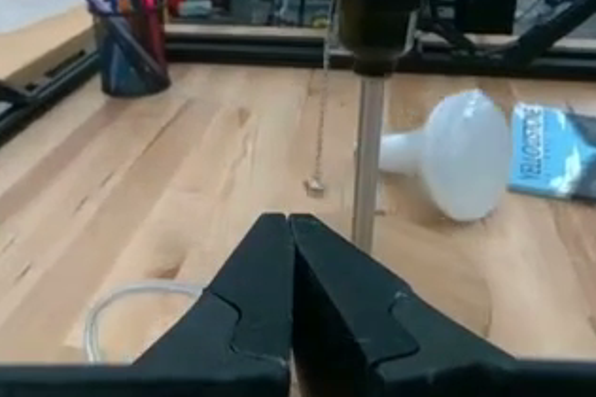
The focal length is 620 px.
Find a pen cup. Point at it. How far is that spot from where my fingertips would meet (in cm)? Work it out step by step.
Where the fingertips would meet: pixel (294, 247), depth: about 11.0 cm
Pen cup: pixel (129, 33), depth: about 65.8 cm
Ahead = object depth - fingertip depth = 65.8 - 11.0 = 54.8 cm
Right of the fingertips: about -12.6 cm
Down from the fingertips: about -13.4 cm
Total distance = sqrt(ahead^2 + right^2 + down^2) = sqrt(54.8^2 + (-12.6)^2 + (-13.4)^2) = 57.8 cm
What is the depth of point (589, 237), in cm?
41.7
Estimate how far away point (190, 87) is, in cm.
70.0
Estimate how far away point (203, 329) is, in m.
0.065
